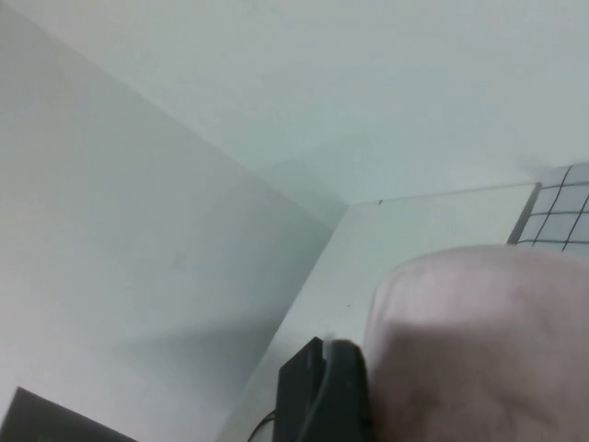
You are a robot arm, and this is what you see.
**Can you tell if point (264,287) is closer to the camera than point (198,90)?
Options: No | Yes**
No

**Let me know the depth of point (36,279).
Options: 221 cm | 23 cm | 104 cm | 49 cm**
104 cm

**Camera-wise, point (199,300) or point (268,386), which is closer?
Options: point (268,386) | point (199,300)**
point (268,386)

**Estimate the camera's range to point (37,268).
Options: 190 cm | 347 cm | 634 cm | 104 cm**
104 cm

**Is distance camera to point (134,424) smaller than 200 cm?
Options: No | Yes**
Yes

